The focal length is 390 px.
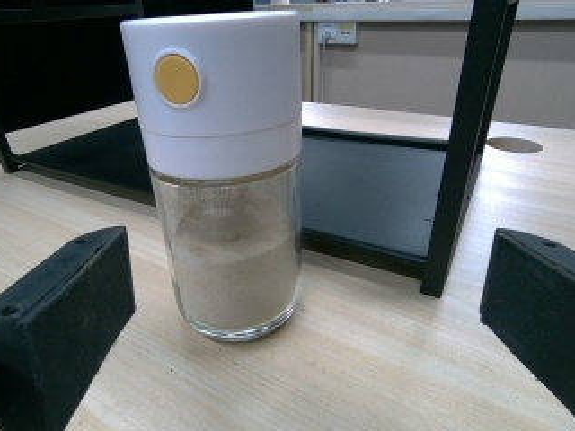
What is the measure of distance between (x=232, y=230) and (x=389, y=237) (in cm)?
12.0

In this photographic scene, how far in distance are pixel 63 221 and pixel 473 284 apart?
0.909 feet

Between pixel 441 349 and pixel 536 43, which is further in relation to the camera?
pixel 536 43

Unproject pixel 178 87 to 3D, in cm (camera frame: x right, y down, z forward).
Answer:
(-3.3, -3.9, 11.8)

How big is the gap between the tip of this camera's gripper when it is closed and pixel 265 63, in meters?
0.06

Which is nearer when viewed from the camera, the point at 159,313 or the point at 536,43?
the point at 159,313

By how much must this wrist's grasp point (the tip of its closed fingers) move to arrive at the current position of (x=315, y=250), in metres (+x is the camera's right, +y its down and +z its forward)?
(0.013, 0.015, 0.130)

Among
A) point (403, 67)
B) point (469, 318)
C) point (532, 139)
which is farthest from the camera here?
point (403, 67)

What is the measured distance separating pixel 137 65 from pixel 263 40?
1.61 inches

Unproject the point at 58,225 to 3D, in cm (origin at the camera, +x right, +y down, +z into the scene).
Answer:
(-16.8, 0.7, 27.8)

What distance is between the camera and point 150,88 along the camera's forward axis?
12.3 cm

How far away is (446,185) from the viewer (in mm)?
177

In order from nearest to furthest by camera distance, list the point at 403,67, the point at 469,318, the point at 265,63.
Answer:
1. the point at 265,63
2. the point at 469,318
3. the point at 403,67

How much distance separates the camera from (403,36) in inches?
53.50

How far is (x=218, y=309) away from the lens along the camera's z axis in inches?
6.44

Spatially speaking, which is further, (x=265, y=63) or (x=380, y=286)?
(x=380, y=286)

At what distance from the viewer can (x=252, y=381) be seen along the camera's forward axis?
0.16 metres

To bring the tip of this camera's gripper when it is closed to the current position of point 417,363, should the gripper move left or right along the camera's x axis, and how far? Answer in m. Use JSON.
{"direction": "right", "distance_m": 0.052}

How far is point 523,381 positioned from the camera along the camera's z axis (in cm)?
16.0

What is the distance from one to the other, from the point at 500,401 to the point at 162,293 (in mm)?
162

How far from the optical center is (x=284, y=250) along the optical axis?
0.16 m

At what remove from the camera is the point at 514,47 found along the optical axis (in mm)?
1200

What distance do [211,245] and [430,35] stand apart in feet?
4.61

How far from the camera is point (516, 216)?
0.28m

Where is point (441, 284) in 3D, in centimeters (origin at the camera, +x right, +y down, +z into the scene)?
(7.7, 3.5, 20.0)

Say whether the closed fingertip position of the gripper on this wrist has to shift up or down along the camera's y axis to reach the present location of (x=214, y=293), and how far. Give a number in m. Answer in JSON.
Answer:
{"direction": "down", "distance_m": 0.025}

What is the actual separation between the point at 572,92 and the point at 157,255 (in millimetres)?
1358
